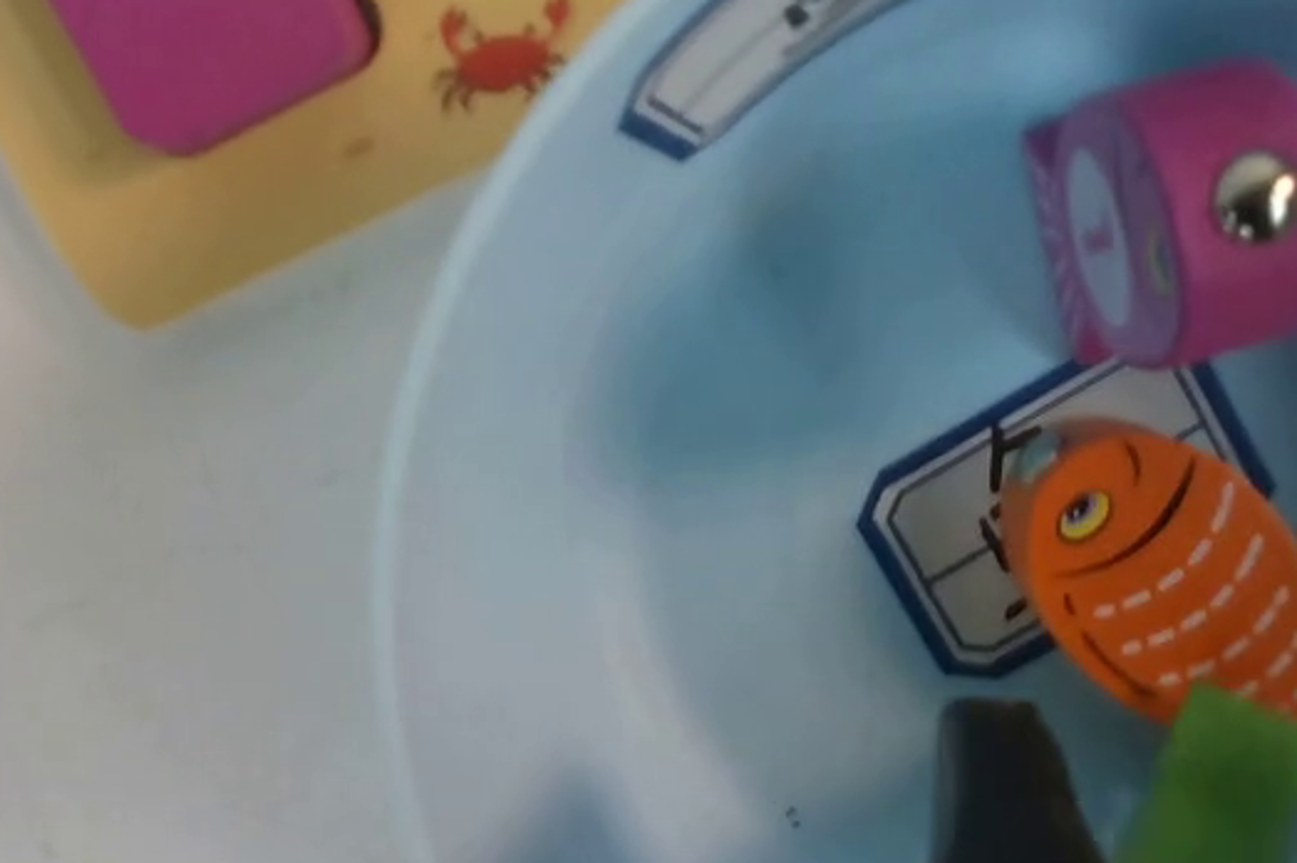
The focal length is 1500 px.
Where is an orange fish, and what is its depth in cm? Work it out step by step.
Position in the image: (1166, 576)
Edges: (1091, 676), (1273, 511)
Apparent size = √((1273 − 1091)² + (676 − 511)²) = 246 px
Physical size ≈ 2.4 cm
Depth = focal length × physical size ÷ apparent size = 1500 × 2.4 ÷ 246 = 14.6 cm
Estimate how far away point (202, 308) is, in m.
0.16
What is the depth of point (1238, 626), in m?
0.15
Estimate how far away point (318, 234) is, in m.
0.16
